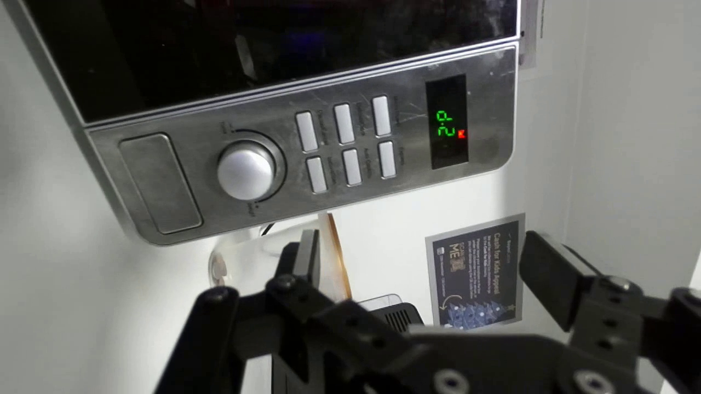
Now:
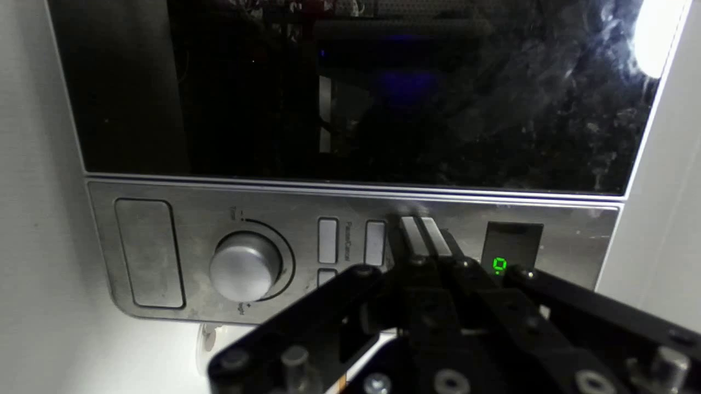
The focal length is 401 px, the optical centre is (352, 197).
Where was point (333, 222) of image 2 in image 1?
[307, 114]
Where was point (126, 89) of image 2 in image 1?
[103, 38]
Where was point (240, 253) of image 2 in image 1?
[239, 160]
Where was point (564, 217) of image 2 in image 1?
[478, 63]
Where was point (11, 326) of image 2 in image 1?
[70, 260]
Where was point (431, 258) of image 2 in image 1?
on the gripper
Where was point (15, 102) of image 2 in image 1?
[8, 70]
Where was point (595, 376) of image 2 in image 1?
on the gripper
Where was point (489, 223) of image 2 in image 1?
[426, 83]
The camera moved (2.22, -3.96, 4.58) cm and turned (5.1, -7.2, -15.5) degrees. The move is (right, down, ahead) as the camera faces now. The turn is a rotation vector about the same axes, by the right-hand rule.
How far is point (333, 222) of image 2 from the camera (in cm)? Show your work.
Same point in image 1: (307, 114)
Lens distortion: small
Corrected for the turn = (307, 114) rotated by (-5.1, 7.2, 15.5) degrees = (376, 148)
Parallax in y = 148 - 222 = -74 px
Pixels from centre = 148 - 197 = -49 px
Depth = (focal length * move down - pixels from centre * move ahead) / parallax = (401 * (-3.96) - (-49) * 4.58) / (-74) = (-1587.96 - (-224.42)) / (-74) = -1363.54 / (-74) = 18.4 cm
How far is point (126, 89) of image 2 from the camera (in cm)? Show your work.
Same point in image 1: (103, 38)
Lens distortion: small
Corrected for the turn = (103, 38) rotated by (-5.1, 7.2, 15.5) degrees = (216, 37)
Parallax in x = 216 - 126 = 90 px
Pixels from centre = 216 - 352 = -136 px
Depth = (focal length * move right - pixels from centre * move ahead) / parallax = (401 * 2.22 - (-136) * 4.58) / 90 = (890.22 - (-622.88)) / 90 = 1513.1 / 90 = 16.8 cm
